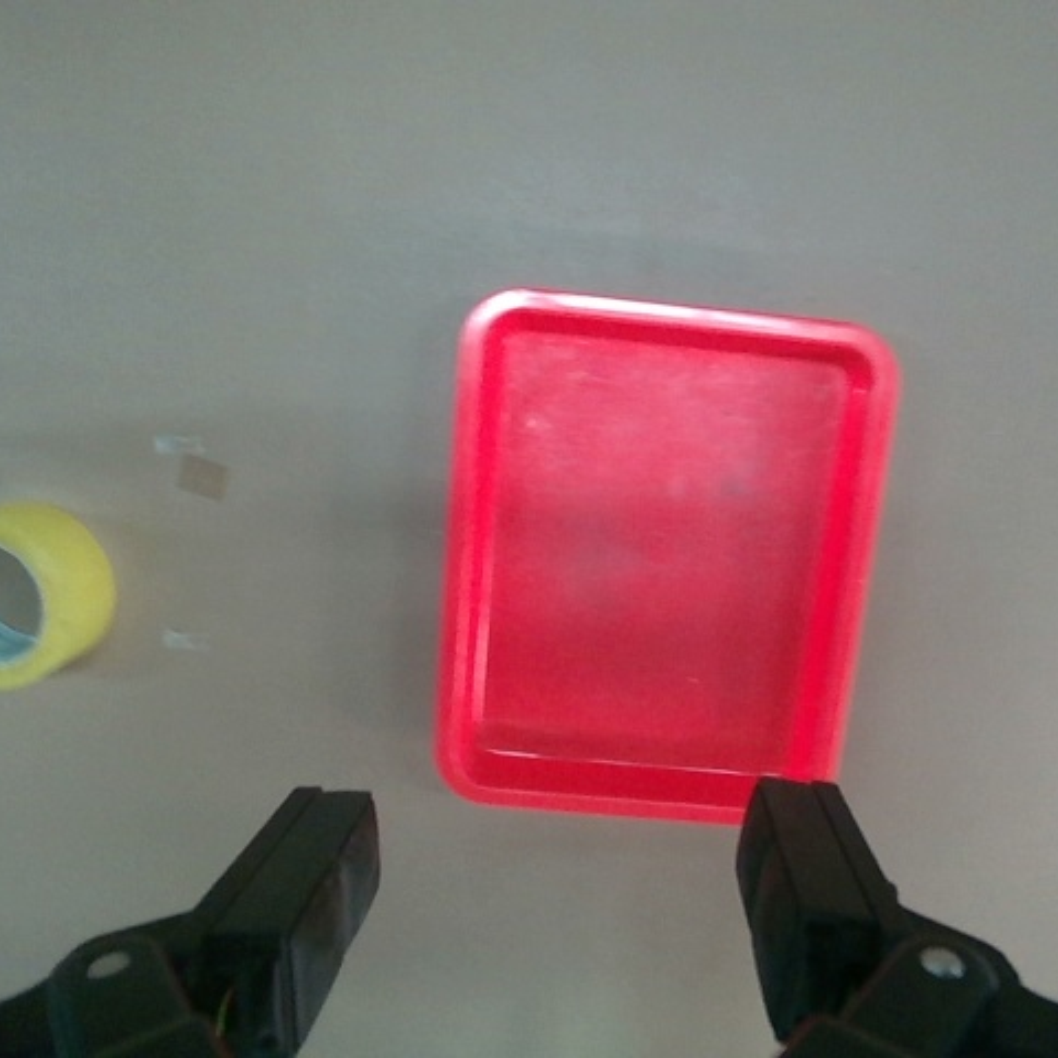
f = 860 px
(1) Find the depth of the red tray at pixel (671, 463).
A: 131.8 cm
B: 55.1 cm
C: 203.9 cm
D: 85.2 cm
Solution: B
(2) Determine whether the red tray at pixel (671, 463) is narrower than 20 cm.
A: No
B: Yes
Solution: A
